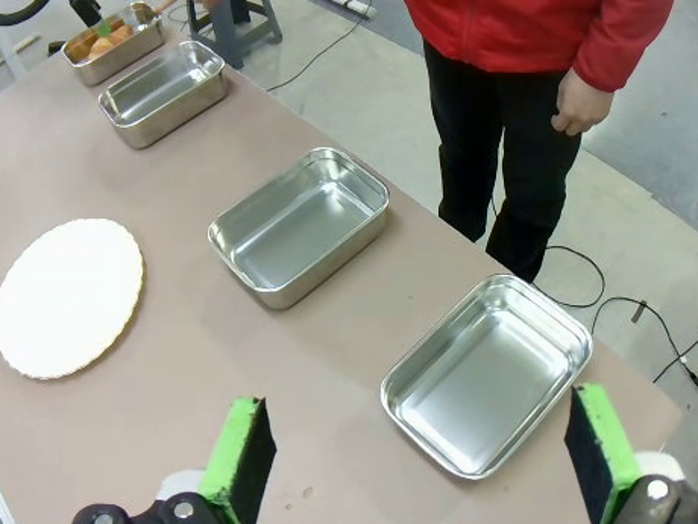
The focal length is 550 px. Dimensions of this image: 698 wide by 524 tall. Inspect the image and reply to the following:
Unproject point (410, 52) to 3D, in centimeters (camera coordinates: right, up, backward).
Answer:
(25.8, 91.2, -225.8)

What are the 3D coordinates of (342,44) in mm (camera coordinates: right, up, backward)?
(-41, 976, -2340)

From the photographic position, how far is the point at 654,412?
0.47m

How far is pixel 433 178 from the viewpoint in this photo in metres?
1.84

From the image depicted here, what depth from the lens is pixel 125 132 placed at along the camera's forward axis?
0.72 meters

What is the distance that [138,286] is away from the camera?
23.85 inches

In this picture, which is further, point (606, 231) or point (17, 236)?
point (606, 231)

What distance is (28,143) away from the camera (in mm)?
806

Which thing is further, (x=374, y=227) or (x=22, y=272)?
(x=22, y=272)

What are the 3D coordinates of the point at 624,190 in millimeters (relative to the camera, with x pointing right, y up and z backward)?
(952, 247, -1725)

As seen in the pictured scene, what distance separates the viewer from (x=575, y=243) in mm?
1631

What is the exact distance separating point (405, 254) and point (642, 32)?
1.454 ft

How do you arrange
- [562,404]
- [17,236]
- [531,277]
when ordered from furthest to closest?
[531,277]
[17,236]
[562,404]

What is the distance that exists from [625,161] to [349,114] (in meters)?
1.06

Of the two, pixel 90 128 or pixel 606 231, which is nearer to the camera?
pixel 90 128

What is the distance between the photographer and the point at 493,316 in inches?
21.32

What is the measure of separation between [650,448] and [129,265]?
1.986 feet

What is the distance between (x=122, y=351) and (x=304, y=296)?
0.711 ft

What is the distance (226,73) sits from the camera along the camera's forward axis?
0.83 metres

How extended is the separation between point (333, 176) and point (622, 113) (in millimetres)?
1772

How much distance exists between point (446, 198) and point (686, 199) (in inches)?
38.90

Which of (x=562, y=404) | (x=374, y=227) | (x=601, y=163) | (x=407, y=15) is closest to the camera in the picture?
(x=562, y=404)

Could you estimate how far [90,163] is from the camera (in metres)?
0.76
